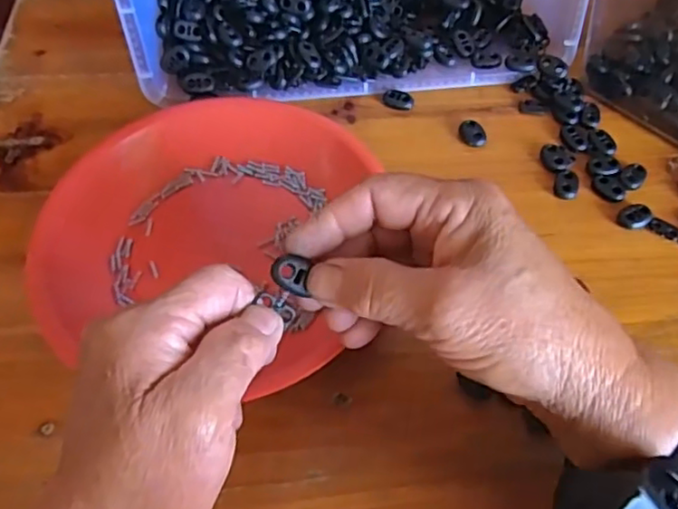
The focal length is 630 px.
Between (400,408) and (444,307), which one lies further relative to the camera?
(400,408)

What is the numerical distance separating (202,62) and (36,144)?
0.397ft

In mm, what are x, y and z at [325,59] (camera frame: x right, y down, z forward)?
(-9, -135, 429)

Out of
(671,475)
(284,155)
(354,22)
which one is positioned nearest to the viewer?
(671,475)

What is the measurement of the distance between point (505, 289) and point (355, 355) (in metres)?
0.140

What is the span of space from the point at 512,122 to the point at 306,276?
0.238m

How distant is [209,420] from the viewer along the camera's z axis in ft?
0.689

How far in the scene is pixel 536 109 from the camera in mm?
433

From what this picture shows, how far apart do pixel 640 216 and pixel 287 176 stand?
220mm

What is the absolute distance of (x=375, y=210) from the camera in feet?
0.815

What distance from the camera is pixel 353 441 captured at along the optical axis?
0.321 meters

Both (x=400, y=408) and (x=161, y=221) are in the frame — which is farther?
(x=161, y=221)

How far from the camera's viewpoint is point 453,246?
0.771ft

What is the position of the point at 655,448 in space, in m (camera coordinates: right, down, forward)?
(0.109, 0.067, 0.215)

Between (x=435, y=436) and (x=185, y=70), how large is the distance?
0.288 metres

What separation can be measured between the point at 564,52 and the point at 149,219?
30.3cm

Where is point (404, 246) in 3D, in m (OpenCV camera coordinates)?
(0.028, -0.004, 0.268)

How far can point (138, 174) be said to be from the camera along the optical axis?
38.9cm

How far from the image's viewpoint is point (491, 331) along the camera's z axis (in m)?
0.218

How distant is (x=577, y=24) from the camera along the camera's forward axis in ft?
1.364

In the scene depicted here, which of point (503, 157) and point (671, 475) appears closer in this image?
point (671, 475)

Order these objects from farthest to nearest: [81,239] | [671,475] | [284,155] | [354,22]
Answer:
[354,22] > [284,155] > [81,239] > [671,475]

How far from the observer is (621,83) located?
0.415m
